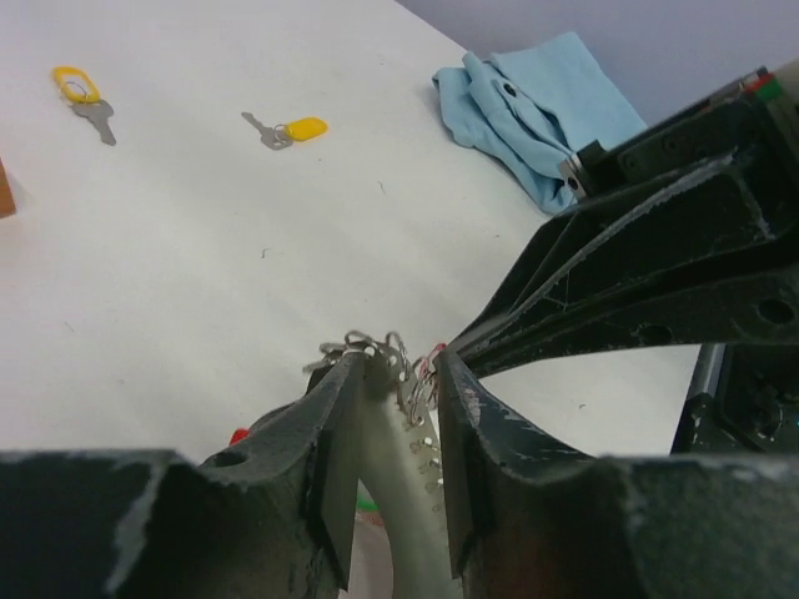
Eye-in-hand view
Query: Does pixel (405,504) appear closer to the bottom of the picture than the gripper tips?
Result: Yes.
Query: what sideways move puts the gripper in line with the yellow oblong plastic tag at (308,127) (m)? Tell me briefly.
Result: About 0.08 m to the left.
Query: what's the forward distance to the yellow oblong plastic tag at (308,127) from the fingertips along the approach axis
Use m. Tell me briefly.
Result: Something like 0.32 m.
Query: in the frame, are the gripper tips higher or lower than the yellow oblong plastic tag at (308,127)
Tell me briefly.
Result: In the frame, the gripper tips appear lower than the yellow oblong plastic tag at (308,127).
